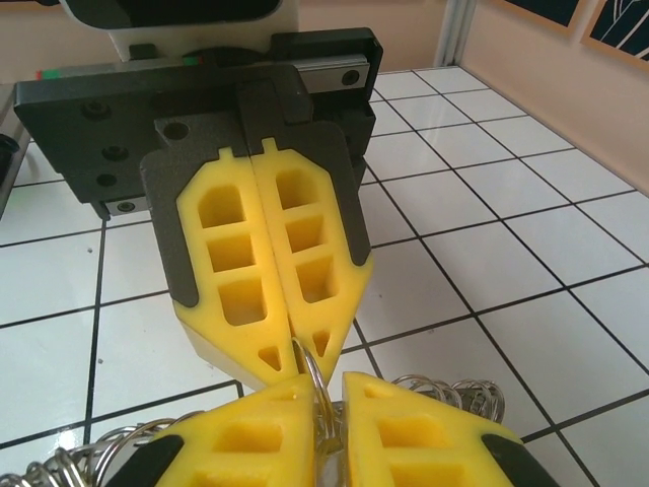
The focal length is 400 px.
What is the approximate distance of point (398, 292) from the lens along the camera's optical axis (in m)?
0.35

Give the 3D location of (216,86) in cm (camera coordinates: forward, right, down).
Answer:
(10.7, -2.9, -4.3)

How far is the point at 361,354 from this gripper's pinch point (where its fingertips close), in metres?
0.22

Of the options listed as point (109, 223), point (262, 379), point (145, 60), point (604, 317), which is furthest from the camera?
point (109, 223)

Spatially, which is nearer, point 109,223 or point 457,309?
point 457,309

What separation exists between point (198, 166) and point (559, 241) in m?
0.41

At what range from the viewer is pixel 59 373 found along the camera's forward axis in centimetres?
28.8

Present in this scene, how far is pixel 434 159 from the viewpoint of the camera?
0.51 m

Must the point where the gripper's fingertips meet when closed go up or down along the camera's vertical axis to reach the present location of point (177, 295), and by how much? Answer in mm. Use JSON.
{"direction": "up", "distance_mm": 23}

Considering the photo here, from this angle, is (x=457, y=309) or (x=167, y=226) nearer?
(x=167, y=226)

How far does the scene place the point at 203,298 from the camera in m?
0.09

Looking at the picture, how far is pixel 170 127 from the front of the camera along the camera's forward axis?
10.5cm

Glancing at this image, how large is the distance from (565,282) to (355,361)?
0.22 m

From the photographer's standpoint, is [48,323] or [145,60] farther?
[48,323]

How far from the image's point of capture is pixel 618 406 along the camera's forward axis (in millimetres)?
287

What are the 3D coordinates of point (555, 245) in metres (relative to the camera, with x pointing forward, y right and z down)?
(0.407, 0.236, -0.003)

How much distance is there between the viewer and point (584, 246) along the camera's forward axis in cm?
40.7

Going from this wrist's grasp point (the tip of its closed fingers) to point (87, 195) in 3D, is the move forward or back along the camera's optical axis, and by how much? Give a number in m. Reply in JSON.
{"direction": "forward", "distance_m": 0.029}

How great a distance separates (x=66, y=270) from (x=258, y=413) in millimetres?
361

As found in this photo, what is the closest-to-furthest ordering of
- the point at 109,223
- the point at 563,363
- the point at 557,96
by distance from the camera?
1. the point at 563,363
2. the point at 109,223
3. the point at 557,96

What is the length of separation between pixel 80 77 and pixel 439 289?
0.32 meters

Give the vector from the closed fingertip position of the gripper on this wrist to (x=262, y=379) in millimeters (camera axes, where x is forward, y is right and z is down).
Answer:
(1, -17, -3)

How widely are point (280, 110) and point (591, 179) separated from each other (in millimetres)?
522

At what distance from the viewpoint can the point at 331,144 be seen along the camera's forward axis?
0.11 metres

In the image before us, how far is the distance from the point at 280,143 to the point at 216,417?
2.63 inches

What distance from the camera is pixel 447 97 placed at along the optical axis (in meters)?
0.65

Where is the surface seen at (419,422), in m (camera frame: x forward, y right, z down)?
(0.071, 0.017, 0.031)
